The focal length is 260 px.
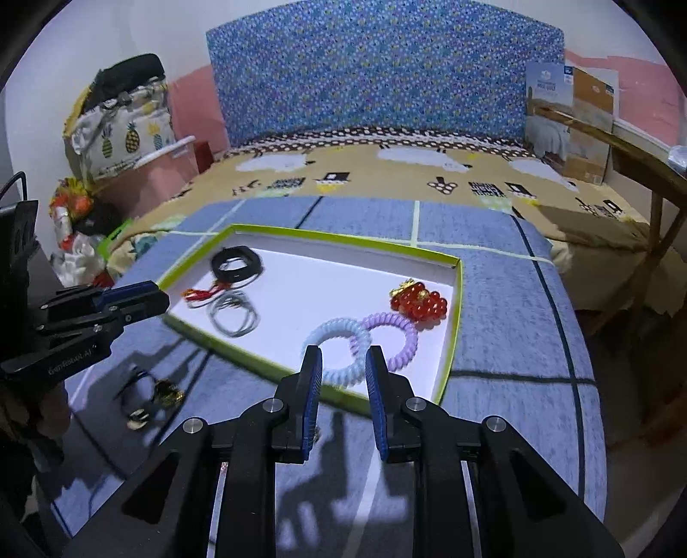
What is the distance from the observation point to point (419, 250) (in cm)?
23.8

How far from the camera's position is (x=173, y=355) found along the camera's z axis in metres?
0.206

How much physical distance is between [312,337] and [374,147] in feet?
3.209

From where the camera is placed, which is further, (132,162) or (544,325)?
(132,162)

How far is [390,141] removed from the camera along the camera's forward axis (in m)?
1.032

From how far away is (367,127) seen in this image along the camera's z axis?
1.170m

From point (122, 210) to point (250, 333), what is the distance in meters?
1.193

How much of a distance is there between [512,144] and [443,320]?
4.508ft

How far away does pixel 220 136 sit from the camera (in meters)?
1.262

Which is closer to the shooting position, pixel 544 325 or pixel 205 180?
pixel 544 325

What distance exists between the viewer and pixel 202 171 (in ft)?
3.731

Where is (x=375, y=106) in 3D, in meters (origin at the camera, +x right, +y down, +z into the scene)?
(0.169, -0.910, 1.089)

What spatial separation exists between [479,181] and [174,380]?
0.805 meters

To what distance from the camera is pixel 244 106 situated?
114.8cm

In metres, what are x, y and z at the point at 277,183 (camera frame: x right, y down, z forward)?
(-0.185, -0.299, 0.702)

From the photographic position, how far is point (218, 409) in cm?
16.7

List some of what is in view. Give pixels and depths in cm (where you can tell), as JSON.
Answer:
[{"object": "black band", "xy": [235, 264]}, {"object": "green-rimmed white tray", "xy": [451, 343], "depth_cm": 16.9}, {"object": "blue coil tie", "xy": [339, 351]}, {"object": "purple coil tie", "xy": [388, 337]}, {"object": "red bead bracelet", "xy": [419, 302]}]
